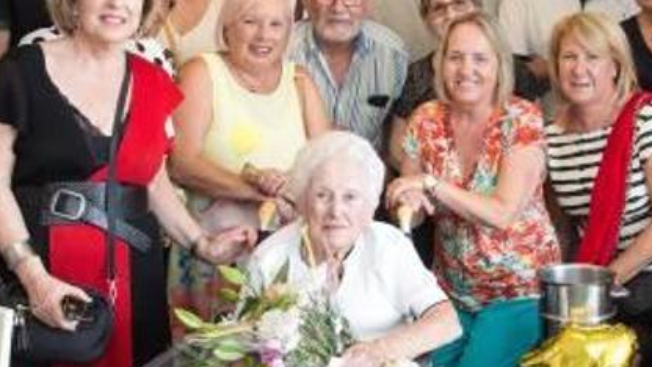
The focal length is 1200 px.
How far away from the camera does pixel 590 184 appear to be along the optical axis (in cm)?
281

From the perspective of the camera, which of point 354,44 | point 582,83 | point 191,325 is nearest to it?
point 191,325

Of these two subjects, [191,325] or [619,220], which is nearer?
[191,325]

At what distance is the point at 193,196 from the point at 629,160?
1.04 metres

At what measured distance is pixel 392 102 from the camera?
10.6ft

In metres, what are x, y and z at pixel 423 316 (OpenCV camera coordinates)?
(0.20, 0.27, 2.42)

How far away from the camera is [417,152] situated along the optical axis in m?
2.82

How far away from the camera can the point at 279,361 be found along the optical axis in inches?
85.4

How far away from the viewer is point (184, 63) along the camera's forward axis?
3008 mm

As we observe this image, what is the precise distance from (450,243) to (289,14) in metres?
0.67

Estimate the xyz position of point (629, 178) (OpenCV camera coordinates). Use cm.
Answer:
(70, -1, 275)

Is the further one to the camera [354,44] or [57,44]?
[354,44]

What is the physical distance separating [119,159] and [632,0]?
183 cm

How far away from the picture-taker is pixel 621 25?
318 centimetres

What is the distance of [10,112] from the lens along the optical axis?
247cm

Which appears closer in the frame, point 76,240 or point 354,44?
point 76,240

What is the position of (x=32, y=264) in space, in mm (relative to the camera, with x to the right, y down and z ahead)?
(-580, 158, 2475)

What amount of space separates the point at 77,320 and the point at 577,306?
1014mm

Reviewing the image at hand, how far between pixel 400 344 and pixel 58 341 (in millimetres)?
675

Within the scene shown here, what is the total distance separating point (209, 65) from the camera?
9.43 ft

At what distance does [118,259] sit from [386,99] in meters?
0.96

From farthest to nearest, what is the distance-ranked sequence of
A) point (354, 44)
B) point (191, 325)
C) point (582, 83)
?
point (354, 44) > point (582, 83) > point (191, 325)

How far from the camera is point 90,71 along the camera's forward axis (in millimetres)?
2542
